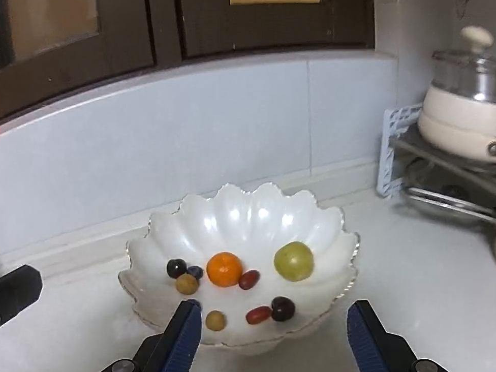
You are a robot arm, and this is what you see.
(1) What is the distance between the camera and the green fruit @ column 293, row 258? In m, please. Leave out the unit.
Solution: 0.369
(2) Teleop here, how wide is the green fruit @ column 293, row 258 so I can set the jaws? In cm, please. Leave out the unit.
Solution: 4.7
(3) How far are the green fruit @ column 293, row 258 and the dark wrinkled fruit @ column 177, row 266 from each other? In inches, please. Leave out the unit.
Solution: 5.9
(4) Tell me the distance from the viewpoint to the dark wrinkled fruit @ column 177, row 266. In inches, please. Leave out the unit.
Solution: 15.5
